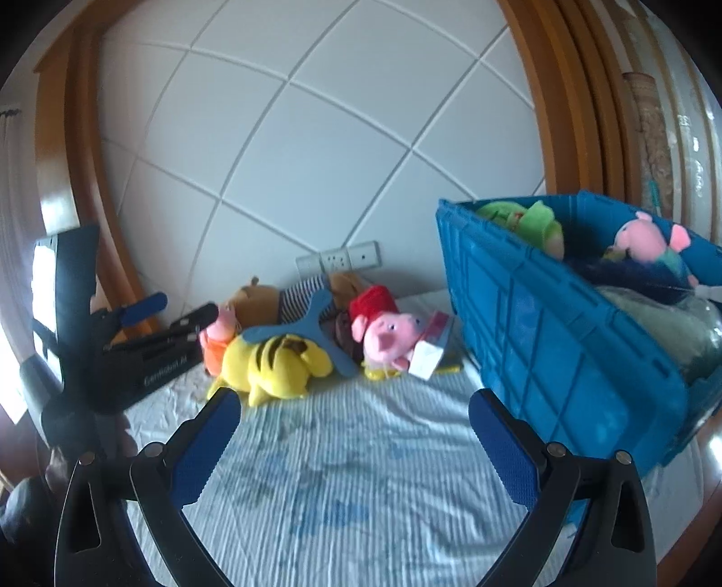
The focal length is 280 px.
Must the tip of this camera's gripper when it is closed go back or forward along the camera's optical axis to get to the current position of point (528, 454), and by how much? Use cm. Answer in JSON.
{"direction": "back", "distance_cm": 6.6}

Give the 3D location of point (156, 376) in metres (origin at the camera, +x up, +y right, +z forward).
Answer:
(-0.039, -0.114, 0.125)

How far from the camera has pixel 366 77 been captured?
1.925ft

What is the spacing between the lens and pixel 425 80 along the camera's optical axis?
58.5cm

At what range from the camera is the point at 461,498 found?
0.295 m

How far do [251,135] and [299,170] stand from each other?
192 mm

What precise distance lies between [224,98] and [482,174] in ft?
2.701

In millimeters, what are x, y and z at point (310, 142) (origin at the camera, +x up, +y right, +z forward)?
(466, -129, 680)

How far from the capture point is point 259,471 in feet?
1.314

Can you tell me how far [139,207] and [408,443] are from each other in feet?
3.538

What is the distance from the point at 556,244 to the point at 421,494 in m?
0.432

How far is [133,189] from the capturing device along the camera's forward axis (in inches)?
27.05

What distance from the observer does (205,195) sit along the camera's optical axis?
732 millimetres

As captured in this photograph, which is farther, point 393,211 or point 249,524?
point 393,211

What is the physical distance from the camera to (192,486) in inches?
2.44

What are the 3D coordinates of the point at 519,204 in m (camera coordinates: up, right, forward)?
(0.229, 0.359, 0.506)

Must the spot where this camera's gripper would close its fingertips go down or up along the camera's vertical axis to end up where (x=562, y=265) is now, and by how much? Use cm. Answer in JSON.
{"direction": "up", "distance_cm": 7.0}

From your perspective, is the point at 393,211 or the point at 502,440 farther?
the point at 393,211

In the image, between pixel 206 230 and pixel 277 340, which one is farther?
pixel 206 230

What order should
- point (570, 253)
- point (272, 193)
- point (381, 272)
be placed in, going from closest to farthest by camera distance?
point (570, 253), point (272, 193), point (381, 272)

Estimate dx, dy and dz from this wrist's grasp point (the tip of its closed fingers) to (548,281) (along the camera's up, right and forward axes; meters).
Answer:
(0.058, 0.149, 0.049)

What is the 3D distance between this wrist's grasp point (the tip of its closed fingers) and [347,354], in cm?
47.7

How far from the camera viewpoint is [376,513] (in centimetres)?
30.7

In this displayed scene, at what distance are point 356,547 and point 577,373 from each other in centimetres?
33.2

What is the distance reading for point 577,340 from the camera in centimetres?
13.4

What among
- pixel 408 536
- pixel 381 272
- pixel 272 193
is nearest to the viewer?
pixel 408 536

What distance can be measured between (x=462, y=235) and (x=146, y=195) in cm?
98.3
